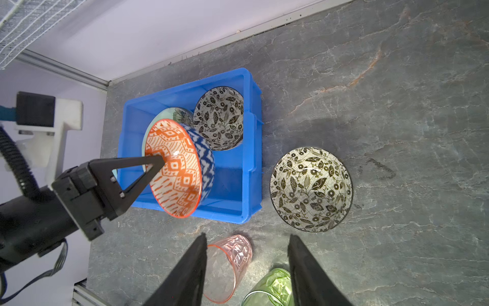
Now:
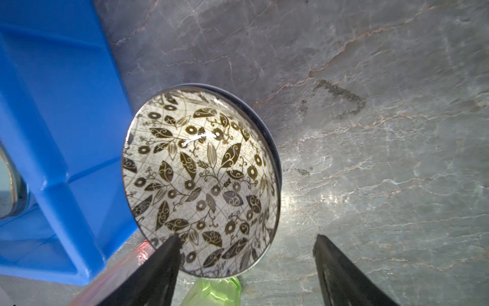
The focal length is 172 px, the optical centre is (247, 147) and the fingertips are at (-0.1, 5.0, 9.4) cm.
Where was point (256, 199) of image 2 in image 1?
[333, 206]
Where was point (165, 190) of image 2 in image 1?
[281, 192]
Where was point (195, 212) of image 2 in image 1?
[294, 209]
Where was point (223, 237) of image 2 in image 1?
[312, 222]
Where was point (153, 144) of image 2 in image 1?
[284, 167]
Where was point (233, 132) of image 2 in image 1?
[323, 172]
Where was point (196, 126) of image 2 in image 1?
[304, 165]
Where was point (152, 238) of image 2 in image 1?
[278, 210]
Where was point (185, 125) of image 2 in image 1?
[299, 163]
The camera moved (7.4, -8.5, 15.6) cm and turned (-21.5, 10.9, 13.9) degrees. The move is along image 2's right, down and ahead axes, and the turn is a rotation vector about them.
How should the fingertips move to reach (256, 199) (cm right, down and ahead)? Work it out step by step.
Match in image 1: (333, 206)
Lens distortion: small
With the camera's turn undone = (333, 206) rotated by (21.5, -10.9, -13.9) degrees = (296, 122)
Shift in y = 122 − 199 = -77 px
Pixels from centre = 122 − 147 = -25 px
Depth = (focal length × move down − pixels from centre × move ahead) ÷ shift = (172 × (-8.5) − (-25) × 15.6) ÷ (-77) = (-1462 − (-390)) ÷ (-77) = -1072 ÷ (-77) = 13.9 cm
Right of the camera ≈ 0.8 cm
Down from the camera ≈ 3.9 cm
From the fingertips = (right, down, depth) − fingertips = (0.8, 3.9, 13.9) − (-0.1, 5.0, 9.4) = (0.9, -1.1, 4.5) cm
Is that point where the fingertips would close? no
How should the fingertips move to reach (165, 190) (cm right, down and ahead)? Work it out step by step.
Match in image 1: (281, 192)
Lens distortion: small
With the camera's turn undone = (281, 192) rotated by (21.5, -10.9, -13.9) degrees = (249, 121)
Shift in x = 249 − 165 = 84 px
Pixels from centre = 249 − 247 = 2 px
Depth = (focal length × move right − pixels from centre × move ahead) ÷ shift = (172 × 7.4 − 2 × 15.6) ÷ 84 = (1272.8 − 31.2) ÷ 84 = 1241.6 ÷ 84 = 14.8 cm
Right of the camera ≈ -7.1 cm
Down from the camera ≈ 3.5 cm
From the fingertips = (right, down, depth) − fingertips = (-7.1, 3.5, 14.8) − (-0.1, 5.0, 9.4) = (-7.0, -1.5, 5.4) cm
Is that point where the fingertips would close? no
